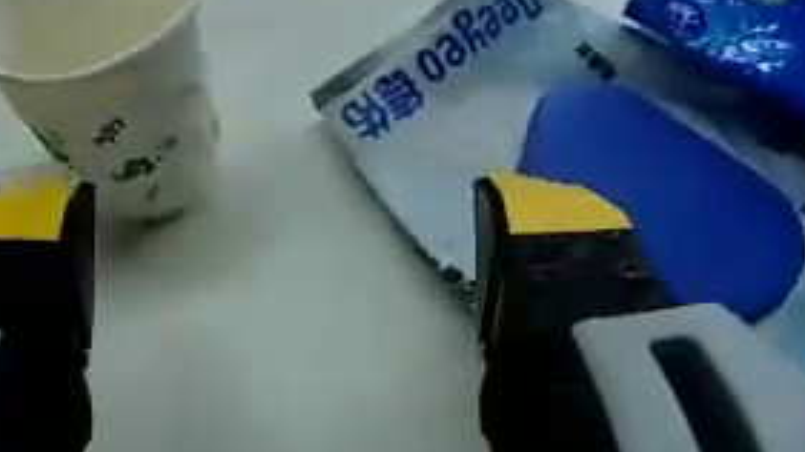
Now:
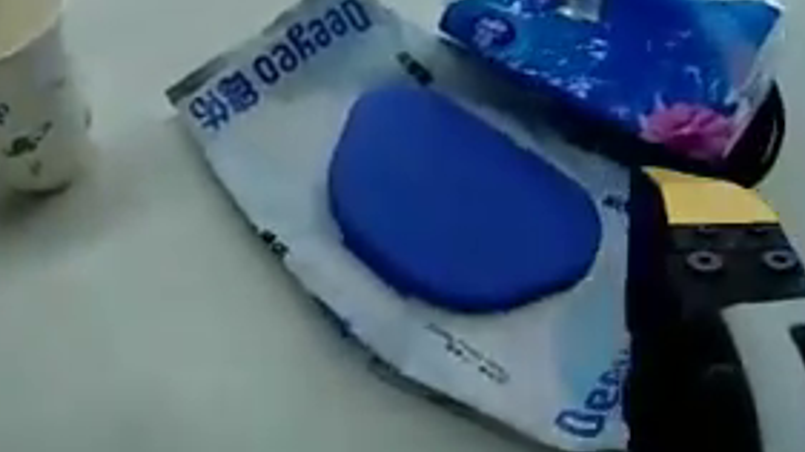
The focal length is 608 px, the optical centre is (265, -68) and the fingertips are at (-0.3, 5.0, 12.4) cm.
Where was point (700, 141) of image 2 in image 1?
out of view
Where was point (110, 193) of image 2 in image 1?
[243, 219]
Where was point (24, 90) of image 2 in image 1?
[145, 98]
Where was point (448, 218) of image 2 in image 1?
[654, 238]
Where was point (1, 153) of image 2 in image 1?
[108, 176]
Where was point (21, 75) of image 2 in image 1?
[142, 80]
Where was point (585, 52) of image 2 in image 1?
[778, 40]
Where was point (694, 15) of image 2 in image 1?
out of view
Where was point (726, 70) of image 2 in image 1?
out of view
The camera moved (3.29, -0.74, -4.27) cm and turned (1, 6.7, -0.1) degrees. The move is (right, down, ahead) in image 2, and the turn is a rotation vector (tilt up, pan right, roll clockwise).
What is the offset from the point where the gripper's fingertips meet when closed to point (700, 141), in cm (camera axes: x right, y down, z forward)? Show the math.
In image 1: out of view, so can't triangulate
Depth by eye: about 16.5 cm
Right of the camera: about 15.4 cm
Down from the camera: about 7.4 cm
From the fingertips = (right, down, depth) - fingertips = (15.4, 7.4, 16.5) - (-0.3, 5.0, 12.4) = (15.7, 2.4, 4.1) cm
Would closing now pinch that exact spot? no
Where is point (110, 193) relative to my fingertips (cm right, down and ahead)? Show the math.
In image 1: (243, 219)
Lens distortion: too large to triangulate
Depth by eye: about 21.8 cm
Right of the camera: about -6.1 cm
Down from the camera: about 10.3 cm
From the fingertips = (right, down, depth) - fingertips = (-6.1, 10.3, 21.8) - (-0.3, 5.0, 12.4) = (-5.8, 5.3, 9.4) cm
Would closing now pinch that exact spot? no
